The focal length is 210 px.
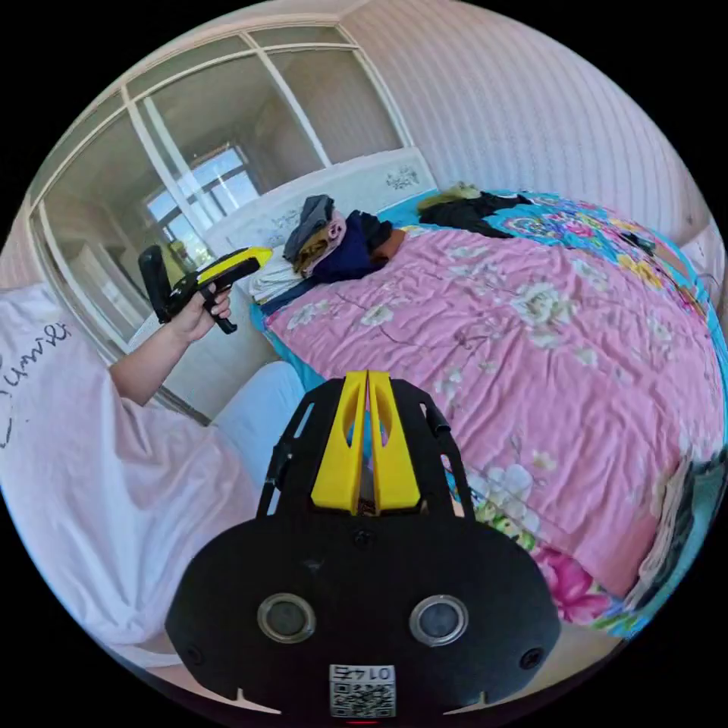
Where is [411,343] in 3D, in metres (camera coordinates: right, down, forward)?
(0.098, -0.056, 0.413)

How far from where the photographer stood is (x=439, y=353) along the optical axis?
1.228 feet

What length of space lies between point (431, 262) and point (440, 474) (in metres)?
0.632

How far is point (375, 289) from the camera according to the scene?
1.923ft

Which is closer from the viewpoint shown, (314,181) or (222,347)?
(314,181)

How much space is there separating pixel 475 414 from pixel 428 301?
0.297 m

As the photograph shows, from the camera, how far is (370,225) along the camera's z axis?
646mm

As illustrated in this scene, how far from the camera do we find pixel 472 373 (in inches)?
12.75

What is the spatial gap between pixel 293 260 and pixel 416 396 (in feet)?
2.553

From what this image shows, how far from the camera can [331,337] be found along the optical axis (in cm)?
52.5

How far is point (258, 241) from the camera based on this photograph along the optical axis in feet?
3.111

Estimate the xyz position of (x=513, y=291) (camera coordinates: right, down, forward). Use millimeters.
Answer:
(335, -175, 379)

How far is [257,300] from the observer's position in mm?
784

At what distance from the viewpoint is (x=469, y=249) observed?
53.1 centimetres

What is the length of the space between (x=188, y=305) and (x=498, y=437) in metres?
0.495

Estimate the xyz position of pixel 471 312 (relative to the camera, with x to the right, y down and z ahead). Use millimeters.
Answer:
(232, -125, 407)

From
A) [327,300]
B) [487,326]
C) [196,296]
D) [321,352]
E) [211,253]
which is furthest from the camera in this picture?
[211,253]

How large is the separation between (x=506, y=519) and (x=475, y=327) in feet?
1.089

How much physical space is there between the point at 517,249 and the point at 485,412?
1.722ft

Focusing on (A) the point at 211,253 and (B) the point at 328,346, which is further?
(A) the point at 211,253

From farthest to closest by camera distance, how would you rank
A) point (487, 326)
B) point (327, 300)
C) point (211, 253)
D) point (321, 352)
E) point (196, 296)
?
point (211, 253)
point (327, 300)
point (321, 352)
point (487, 326)
point (196, 296)

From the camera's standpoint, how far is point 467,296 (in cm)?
43.6

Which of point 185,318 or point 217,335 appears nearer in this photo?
point 185,318
